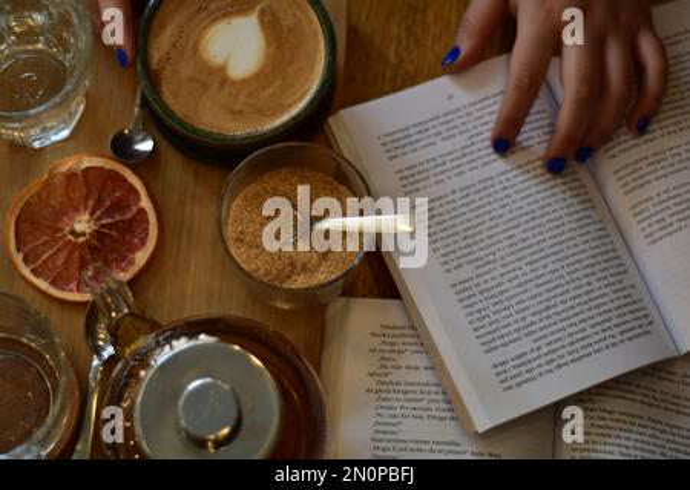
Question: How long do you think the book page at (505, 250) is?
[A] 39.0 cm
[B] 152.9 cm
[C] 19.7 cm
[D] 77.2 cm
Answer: [C] 19.7 cm

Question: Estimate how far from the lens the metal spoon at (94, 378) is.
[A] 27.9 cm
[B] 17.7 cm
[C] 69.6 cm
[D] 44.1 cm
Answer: [C] 69.6 cm

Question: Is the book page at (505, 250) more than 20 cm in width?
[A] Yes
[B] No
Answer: [B] No

